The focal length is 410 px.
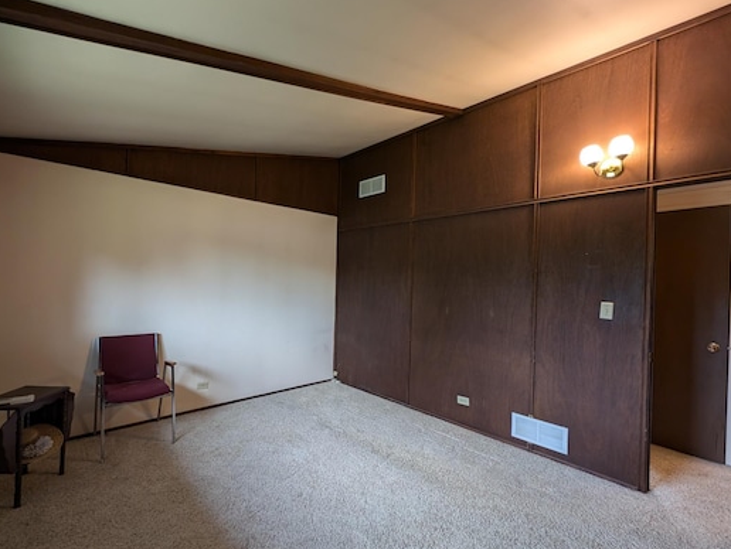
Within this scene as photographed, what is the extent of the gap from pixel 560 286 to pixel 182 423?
3.37 meters

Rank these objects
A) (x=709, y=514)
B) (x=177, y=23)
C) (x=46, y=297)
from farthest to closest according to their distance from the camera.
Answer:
(x=46, y=297) → (x=709, y=514) → (x=177, y=23)

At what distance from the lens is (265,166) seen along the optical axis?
176 inches

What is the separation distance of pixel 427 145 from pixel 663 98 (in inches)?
73.5

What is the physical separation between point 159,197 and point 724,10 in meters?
4.15

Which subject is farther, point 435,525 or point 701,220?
point 701,220

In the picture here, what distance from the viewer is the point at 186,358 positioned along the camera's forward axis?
3836mm

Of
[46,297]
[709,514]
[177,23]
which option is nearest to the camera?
[177,23]

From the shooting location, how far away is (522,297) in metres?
3.34

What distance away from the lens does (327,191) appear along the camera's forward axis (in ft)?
16.5

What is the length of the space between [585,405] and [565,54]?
2385 mm

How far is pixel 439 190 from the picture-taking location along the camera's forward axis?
156 inches

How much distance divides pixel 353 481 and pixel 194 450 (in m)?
1.29

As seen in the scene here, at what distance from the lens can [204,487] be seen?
250 centimetres

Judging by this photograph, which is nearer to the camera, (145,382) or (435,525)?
(435,525)

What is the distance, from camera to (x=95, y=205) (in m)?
3.31

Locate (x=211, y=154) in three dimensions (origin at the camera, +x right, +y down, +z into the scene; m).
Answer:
(-1.57, -1.21, 4.06)

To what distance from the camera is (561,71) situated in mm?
3113

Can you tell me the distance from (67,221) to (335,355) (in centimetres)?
318

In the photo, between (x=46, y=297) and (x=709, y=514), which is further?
(x=46, y=297)

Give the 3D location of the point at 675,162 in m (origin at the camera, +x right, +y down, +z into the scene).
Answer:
(1.86, -0.68, 2.66)

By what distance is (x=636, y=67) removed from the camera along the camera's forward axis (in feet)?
9.19

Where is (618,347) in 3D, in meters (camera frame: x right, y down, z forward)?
(1.66, 0.49, 2.84)
